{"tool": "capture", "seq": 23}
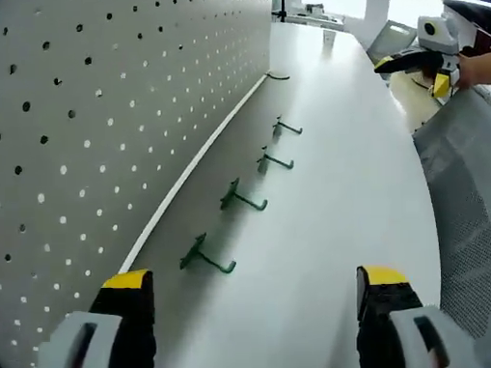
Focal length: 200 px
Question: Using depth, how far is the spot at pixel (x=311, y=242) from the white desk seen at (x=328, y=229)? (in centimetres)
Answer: 2.5 cm

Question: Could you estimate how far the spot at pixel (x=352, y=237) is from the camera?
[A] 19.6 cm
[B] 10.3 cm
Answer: A

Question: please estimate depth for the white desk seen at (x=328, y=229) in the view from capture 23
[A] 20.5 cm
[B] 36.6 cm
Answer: A

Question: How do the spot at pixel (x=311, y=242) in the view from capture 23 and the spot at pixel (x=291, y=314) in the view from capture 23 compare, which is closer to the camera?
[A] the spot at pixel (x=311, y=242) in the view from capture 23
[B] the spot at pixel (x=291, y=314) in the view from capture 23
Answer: B

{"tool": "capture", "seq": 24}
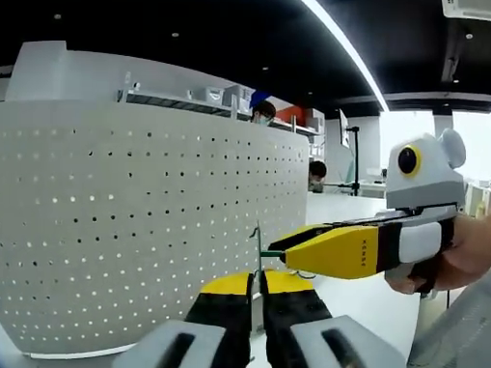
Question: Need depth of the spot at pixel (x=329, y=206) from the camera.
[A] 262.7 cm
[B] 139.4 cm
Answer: B

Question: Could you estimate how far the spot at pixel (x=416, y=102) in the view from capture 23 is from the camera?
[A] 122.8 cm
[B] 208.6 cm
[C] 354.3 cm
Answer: B

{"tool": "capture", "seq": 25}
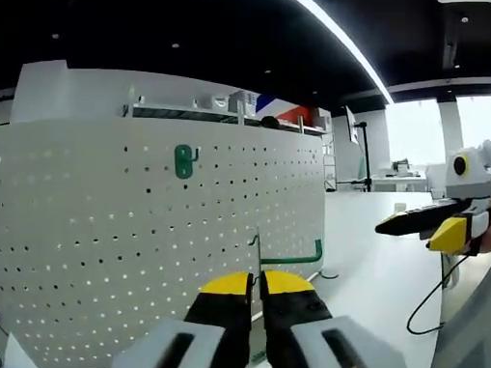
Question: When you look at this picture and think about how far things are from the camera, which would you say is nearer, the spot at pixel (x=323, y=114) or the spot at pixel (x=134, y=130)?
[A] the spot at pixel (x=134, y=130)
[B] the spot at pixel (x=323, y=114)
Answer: A

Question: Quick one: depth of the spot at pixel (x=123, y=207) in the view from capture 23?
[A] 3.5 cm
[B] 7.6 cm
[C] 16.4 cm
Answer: C

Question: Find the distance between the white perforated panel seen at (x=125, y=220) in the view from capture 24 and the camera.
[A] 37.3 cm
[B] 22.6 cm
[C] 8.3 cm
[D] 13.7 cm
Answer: B

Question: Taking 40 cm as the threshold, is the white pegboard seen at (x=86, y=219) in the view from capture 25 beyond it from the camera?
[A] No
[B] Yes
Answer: A

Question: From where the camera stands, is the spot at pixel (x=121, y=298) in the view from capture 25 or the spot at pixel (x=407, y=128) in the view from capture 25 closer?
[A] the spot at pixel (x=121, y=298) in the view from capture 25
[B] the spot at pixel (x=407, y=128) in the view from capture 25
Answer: A

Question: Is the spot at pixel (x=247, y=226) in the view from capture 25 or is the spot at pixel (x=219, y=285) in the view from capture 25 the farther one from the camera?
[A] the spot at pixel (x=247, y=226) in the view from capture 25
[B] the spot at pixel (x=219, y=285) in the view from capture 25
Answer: A

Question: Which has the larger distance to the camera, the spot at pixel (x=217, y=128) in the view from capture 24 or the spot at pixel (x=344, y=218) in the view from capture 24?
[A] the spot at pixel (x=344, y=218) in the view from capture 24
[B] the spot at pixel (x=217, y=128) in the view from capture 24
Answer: A

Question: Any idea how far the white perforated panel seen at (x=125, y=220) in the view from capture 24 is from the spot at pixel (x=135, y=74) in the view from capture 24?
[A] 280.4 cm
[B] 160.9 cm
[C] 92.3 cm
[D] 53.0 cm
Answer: A

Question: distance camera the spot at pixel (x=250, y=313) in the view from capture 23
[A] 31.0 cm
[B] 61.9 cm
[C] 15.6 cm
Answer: C

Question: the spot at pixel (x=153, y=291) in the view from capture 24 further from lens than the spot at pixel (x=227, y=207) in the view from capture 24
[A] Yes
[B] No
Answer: B

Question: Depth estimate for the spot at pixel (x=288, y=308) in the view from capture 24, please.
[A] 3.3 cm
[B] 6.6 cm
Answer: B

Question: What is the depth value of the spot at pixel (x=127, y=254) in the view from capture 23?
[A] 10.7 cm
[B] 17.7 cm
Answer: B

